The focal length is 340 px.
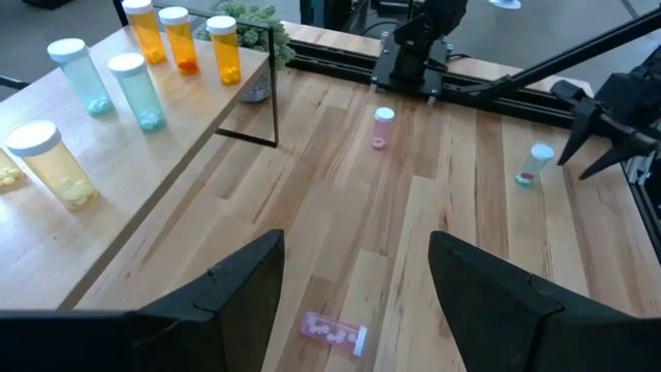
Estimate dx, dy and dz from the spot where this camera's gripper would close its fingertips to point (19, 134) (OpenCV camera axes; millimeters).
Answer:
(-199, -52, 90)

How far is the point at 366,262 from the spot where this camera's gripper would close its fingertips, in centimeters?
28.9

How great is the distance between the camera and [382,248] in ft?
1.322

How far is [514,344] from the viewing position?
67 millimetres

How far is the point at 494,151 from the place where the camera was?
52.7 cm

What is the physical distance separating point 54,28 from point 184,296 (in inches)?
123.78

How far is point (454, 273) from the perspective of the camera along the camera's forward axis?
90 mm

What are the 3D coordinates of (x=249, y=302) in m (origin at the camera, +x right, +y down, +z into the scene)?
(-0.018, 0.024, 0.071)

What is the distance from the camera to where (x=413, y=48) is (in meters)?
0.556

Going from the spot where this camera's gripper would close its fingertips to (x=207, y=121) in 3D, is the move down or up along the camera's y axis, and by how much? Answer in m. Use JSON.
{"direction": "up", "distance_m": 0.082}

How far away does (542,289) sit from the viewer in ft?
0.224

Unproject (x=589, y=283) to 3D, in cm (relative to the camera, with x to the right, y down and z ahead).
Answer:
(30.0, 11.1, 38.7)

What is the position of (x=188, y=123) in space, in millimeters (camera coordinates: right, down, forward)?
(-133, -60, 307)

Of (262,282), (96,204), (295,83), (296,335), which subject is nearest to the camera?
(262,282)

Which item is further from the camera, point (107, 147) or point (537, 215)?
point (537, 215)

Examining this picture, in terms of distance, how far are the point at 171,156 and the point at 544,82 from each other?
697mm

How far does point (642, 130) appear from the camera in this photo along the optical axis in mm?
392

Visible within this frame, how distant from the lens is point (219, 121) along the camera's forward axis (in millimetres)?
323

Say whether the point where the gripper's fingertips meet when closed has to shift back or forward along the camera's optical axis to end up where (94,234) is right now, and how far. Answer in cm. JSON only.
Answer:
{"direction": "forward", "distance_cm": 11.9}

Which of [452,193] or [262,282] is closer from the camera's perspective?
[262,282]

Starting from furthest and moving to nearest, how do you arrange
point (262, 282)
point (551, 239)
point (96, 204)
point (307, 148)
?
point (307, 148) → point (551, 239) → point (96, 204) → point (262, 282)

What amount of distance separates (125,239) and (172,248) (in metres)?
0.160

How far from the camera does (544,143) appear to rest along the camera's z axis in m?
0.546

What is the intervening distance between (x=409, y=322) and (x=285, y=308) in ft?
0.428

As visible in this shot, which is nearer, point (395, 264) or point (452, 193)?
point (395, 264)

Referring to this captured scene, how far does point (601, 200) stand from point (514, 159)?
126 millimetres

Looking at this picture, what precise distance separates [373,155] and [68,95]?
1.212ft
